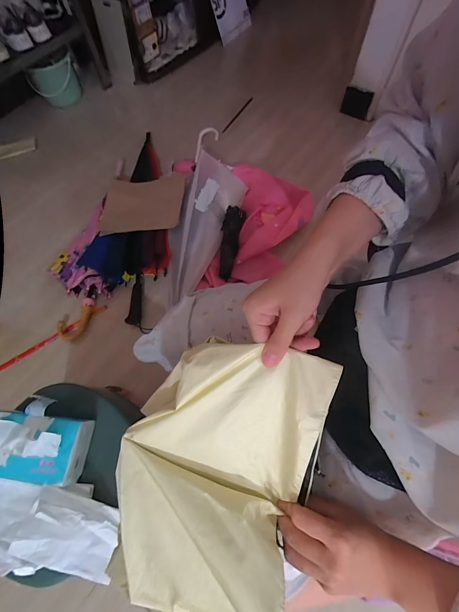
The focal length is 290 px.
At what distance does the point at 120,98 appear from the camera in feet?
4.360

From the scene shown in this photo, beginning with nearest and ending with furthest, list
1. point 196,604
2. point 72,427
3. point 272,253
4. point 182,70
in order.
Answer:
point 196,604 → point 72,427 → point 272,253 → point 182,70

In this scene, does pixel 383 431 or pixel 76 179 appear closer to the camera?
pixel 383 431

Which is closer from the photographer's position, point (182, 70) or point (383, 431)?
point (383, 431)

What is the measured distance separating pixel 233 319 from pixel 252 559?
291mm

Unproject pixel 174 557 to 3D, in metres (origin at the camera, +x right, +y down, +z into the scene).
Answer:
(-0.052, 0.240, 0.274)

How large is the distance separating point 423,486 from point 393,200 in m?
0.264

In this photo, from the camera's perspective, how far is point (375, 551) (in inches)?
10.48

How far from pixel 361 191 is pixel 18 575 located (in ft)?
2.043

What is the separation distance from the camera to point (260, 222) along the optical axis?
887 millimetres

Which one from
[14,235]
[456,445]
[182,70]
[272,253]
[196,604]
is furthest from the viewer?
[182,70]

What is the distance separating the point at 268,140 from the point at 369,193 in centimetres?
110.8

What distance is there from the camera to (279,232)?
881mm

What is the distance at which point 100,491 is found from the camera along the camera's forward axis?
0.435 metres

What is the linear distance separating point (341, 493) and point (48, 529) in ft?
1.269

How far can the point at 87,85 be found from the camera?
129.5cm

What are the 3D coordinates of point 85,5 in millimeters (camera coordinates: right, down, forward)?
(-586, -1225, 1171)

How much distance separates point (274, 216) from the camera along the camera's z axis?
894 mm

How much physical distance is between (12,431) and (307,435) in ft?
1.364

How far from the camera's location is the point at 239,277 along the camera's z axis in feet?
2.938

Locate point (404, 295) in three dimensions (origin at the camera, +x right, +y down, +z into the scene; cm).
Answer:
(18.6, -1.1, 30.5)

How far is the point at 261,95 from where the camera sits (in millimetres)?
1153
